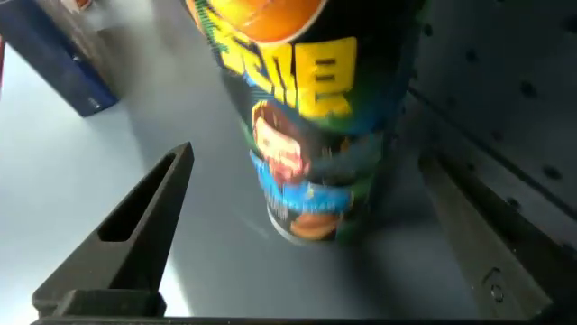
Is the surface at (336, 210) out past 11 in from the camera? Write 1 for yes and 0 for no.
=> 0
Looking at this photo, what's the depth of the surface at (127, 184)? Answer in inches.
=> The surface at (127, 184) sits about 9.3 in away.
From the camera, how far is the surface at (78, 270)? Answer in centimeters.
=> Around 6.7 cm.
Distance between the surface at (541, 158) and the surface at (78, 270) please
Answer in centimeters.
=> That's roughly 16.0 cm.
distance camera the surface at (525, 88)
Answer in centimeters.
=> That's 11.0 cm.
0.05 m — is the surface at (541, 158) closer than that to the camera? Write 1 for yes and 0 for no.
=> 0
